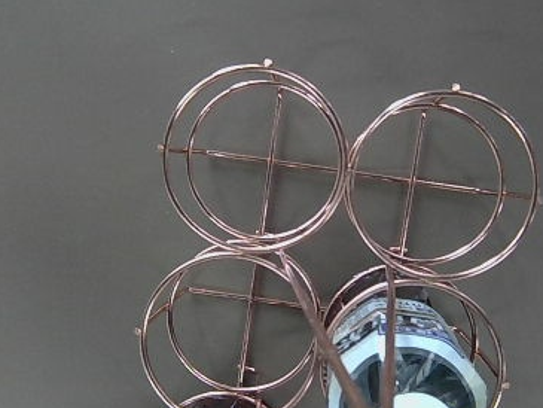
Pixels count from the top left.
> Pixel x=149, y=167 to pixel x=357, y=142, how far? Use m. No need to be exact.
It's about 0.13 m.
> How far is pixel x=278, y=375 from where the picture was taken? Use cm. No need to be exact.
The depth is 43 cm.
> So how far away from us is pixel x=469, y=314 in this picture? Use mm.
Looks like 419 mm.
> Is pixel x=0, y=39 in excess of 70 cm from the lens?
No
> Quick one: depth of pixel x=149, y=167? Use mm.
Roughly 430 mm from the viewpoint.
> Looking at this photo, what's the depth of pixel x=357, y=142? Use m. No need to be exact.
About 0.41 m from the camera.
